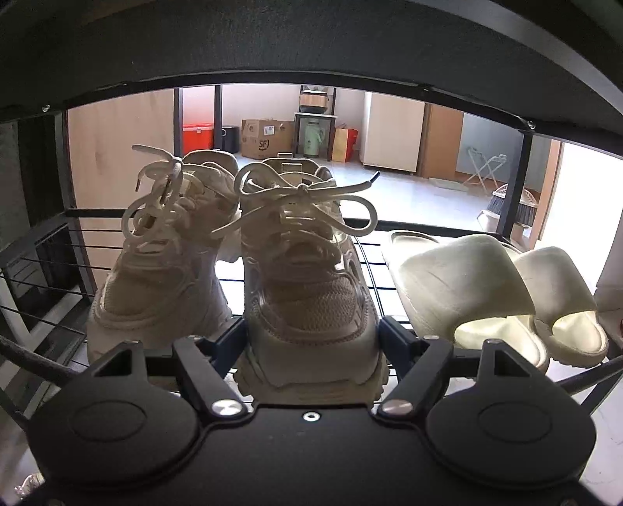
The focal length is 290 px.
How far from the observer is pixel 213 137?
2400mm

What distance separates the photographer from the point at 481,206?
1610 mm

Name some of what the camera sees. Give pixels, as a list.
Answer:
- cream sneaker (307, 288)
- cable (30, 357)
- wire shelf (373, 268)
- black shelf board (311, 35)

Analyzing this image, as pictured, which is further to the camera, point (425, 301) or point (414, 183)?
point (414, 183)

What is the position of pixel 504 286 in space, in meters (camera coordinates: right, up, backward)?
(0.137, -0.022, -0.171)

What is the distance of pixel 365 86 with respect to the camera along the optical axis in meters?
0.308

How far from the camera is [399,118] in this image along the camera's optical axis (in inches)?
83.97

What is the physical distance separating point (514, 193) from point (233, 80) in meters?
0.428

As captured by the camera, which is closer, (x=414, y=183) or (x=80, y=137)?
(x=80, y=137)

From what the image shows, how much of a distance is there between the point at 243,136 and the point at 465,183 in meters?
2.007

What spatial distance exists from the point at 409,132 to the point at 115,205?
2233 millimetres

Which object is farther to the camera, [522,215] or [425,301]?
[522,215]

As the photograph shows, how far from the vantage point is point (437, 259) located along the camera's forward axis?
205 mm

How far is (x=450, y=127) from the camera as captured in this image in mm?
2057

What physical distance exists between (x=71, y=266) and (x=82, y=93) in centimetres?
35.3

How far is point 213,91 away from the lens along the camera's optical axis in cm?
211.6

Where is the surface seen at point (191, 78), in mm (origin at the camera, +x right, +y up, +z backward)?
(-153, 230, -307)

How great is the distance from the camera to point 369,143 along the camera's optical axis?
7.431 feet
